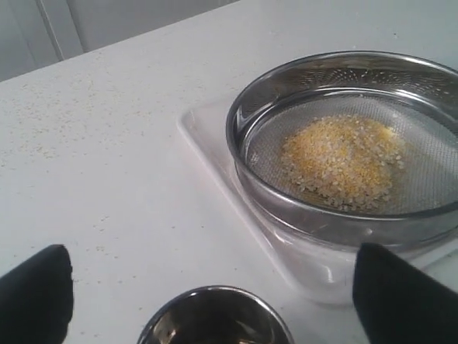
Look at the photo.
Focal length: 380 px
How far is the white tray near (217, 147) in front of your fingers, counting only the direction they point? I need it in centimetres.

Approximately 25.7 cm.

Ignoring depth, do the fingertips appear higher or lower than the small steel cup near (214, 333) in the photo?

Higher.

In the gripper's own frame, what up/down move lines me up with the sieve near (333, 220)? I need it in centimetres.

Down 4.8 cm.

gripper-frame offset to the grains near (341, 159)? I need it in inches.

Right 4.3 in, then down 1.3 in, then forward 7.9 in.

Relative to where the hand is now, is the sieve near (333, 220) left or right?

Right.

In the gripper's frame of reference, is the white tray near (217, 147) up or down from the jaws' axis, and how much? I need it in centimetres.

Down 4.0 cm.

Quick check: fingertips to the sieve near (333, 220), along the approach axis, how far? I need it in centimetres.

Approximately 12.2 cm.

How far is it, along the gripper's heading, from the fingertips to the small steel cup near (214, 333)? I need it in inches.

Approximately 2.2 in.

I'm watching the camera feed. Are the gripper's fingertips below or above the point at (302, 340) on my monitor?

Above.

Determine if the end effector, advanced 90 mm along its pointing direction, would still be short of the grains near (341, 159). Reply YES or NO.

YES.

